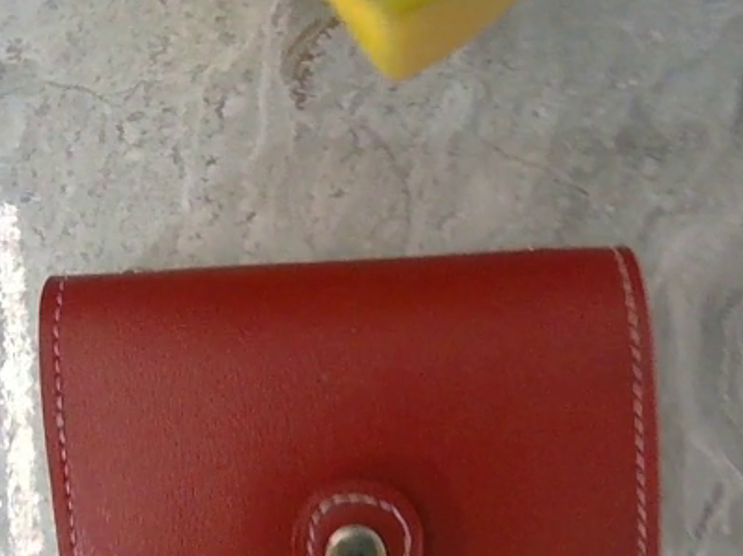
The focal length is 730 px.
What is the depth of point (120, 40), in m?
0.150
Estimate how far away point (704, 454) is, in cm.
14.4
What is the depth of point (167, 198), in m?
0.148
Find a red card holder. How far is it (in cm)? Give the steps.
Location: (450, 409)
Edges: (55, 499), (655, 467)
Size in pixels = sqrt((655 - 55)^2 + (499 - 467)^2) = 601 px
Real size ≈ 10.2 cm
Depth = focal length * real size / size in pixels = 730 * 10.2 / 601 = 12.4 cm
